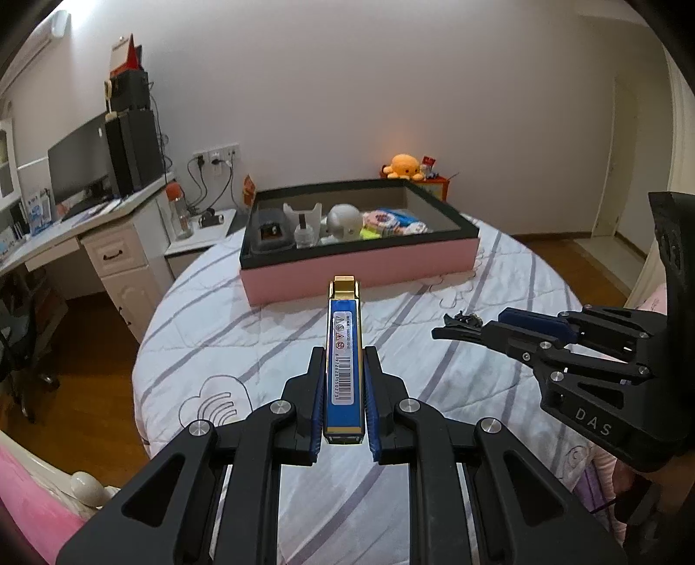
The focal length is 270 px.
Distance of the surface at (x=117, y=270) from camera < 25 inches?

No

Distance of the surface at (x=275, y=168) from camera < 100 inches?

Yes

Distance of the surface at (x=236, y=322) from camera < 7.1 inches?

No

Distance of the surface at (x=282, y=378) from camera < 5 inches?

No

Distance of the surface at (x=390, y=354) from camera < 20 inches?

Yes

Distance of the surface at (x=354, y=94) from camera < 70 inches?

Yes

